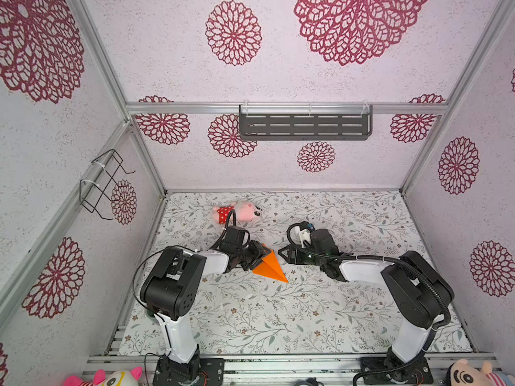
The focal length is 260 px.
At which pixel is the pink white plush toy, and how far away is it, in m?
(118, 384), 0.671 m
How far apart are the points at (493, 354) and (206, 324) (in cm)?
90.3
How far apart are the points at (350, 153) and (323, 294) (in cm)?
62.2
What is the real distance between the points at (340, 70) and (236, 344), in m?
0.965
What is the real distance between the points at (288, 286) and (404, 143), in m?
0.772
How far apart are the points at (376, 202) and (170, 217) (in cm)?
94.6
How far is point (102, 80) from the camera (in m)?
0.847
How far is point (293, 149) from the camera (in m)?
1.124
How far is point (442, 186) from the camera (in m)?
1.023
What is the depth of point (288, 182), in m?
1.267
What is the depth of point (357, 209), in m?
1.173
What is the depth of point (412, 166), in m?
1.175
